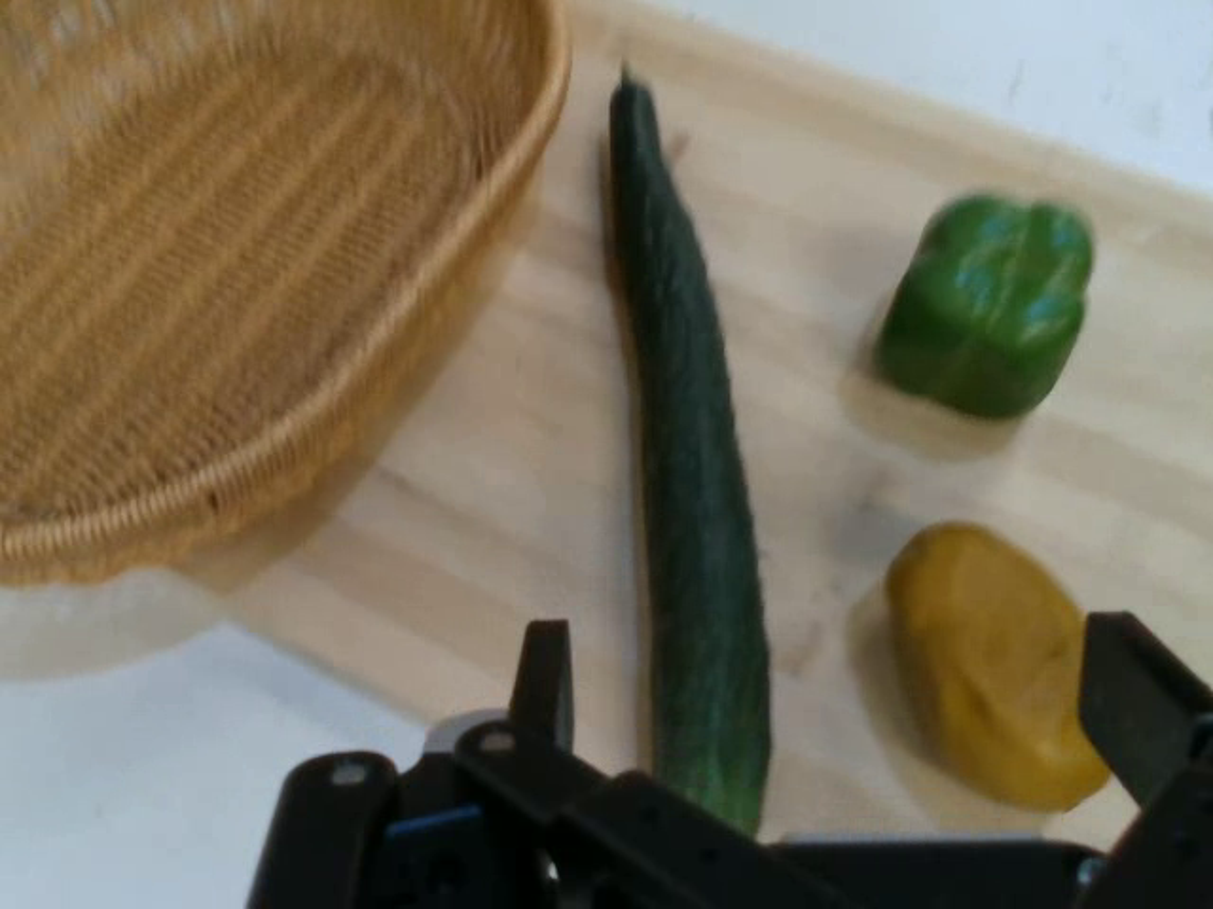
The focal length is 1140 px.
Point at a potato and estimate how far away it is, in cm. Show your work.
Pixel: (988, 633)
Edges: (970, 525), (1020, 806)
Apparent size = sqrt((1020 - 970)^2 + (806 - 525)^2) = 285 px
Physical size ≈ 8.5 cm
Depth = focal length * physical size / apparent size = 1140 * 8.5 / 285 = 34.0 cm
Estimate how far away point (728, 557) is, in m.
0.37
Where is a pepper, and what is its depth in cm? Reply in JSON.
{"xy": [982, 320], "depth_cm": 37.7}
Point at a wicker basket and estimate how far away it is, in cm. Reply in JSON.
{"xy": [251, 188], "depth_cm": 49.5}
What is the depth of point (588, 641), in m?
0.40
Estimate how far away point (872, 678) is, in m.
0.39
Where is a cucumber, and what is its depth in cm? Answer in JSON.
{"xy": [709, 654], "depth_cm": 35.4}
